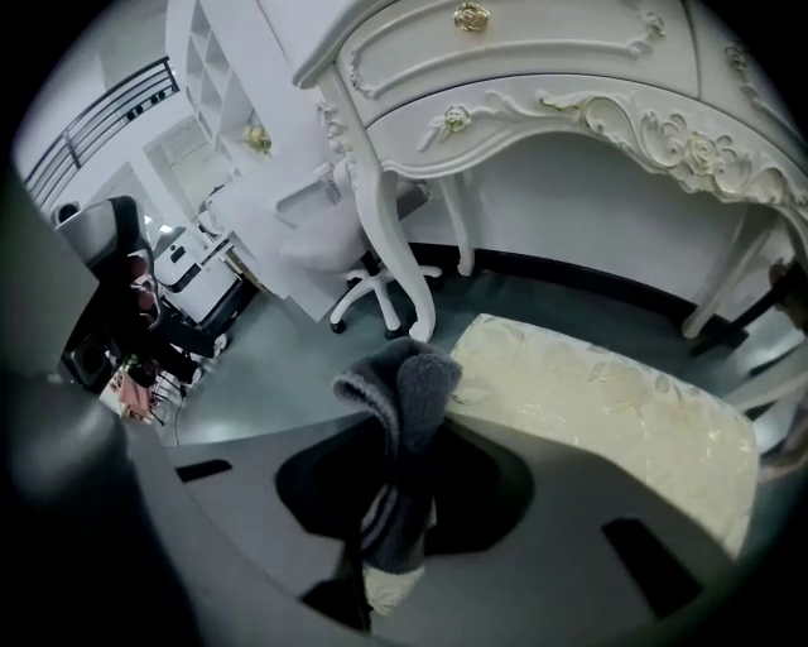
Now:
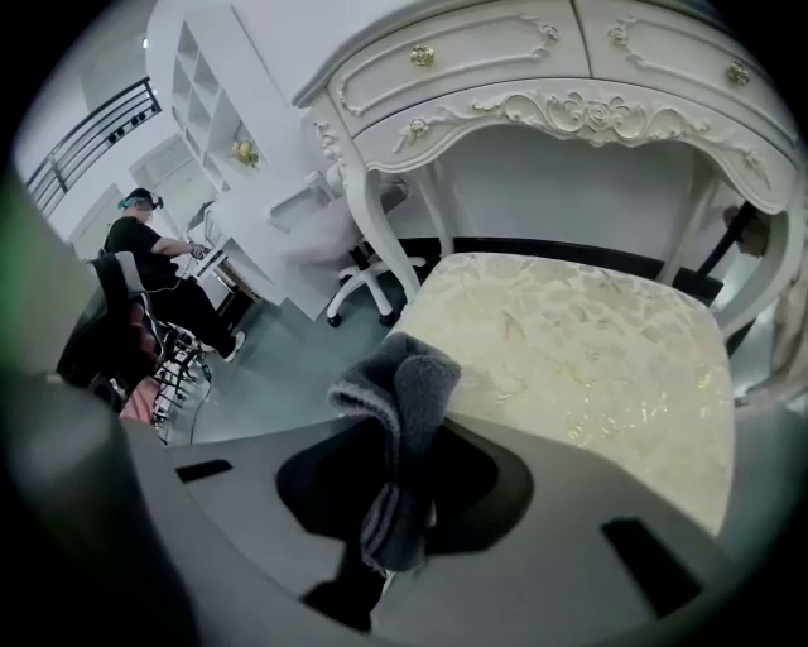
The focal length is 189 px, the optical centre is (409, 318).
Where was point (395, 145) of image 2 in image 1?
[421, 141]
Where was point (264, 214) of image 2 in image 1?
[270, 206]
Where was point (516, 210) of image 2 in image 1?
[550, 228]
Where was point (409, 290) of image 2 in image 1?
[419, 305]
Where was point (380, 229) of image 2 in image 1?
[392, 240]
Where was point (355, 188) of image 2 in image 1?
[365, 192]
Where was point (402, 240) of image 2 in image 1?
[416, 247]
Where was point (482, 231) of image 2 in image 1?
[508, 245]
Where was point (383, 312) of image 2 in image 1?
[389, 326]
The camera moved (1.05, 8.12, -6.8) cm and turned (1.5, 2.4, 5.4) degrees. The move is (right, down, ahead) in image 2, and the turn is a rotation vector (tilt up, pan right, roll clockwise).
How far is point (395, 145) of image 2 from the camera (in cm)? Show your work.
Same point in image 1: (421, 141)
Lens distortion: too large to triangulate
Depth: about 25.2 cm
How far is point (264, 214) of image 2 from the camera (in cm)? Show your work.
Same point in image 1: (270, 206)
Lens distortion: too large to triangulate
Depth: about 65.9 cm
